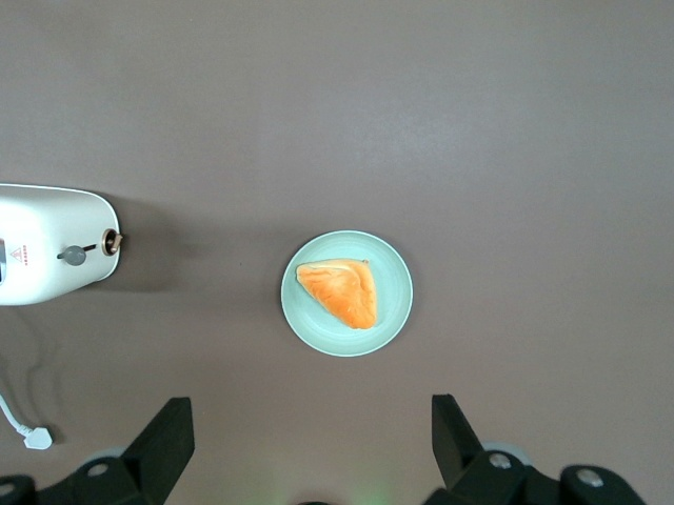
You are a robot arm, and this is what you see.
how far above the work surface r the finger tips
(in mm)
472 mm.
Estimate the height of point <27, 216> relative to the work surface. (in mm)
154 mm.
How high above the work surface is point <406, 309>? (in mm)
16 mm.
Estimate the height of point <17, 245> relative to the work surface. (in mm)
161 mm.
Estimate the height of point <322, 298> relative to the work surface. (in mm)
39 mm.
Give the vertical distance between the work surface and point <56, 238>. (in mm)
142 mm.
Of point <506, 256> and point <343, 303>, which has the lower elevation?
Point <506, 256>.
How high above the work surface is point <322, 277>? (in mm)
37 mm.
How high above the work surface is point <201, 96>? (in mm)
0 mm.
